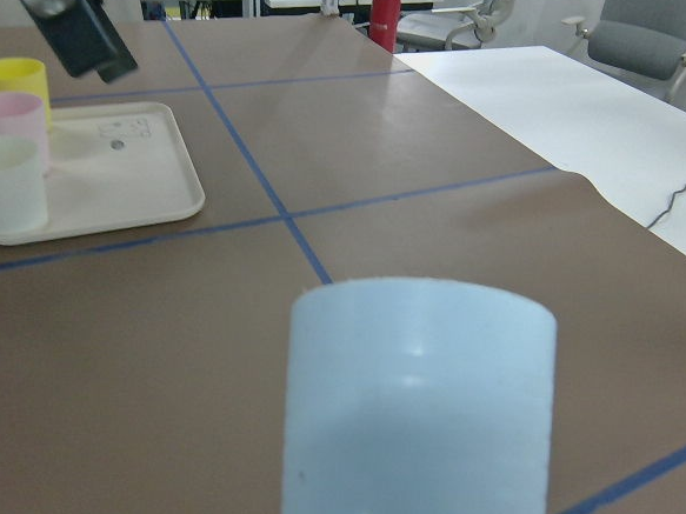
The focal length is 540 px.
Between point (425, 474) and point (654, 171), the more distant from the lens is point (654, 171).
Between point (151, 316) and point (17, 499), the lens is nearest to point (17, 499).
Comparing how far point (70, 197) and point (564, 165) are from the camera, the nearer is point (70, 197).
